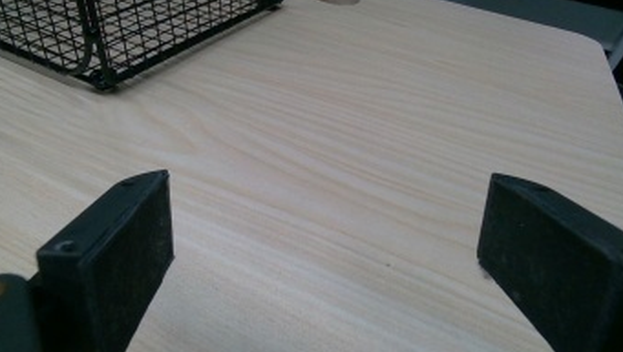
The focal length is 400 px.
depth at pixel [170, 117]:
0.21 m
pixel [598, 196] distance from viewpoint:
0.21 m
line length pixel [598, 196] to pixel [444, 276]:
0.11 m
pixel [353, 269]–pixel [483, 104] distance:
0.17 m
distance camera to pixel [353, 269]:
0.15 m
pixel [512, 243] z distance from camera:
0.09 m
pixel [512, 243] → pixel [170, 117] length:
0.17 m
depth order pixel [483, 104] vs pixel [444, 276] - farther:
pixel [483, 104]
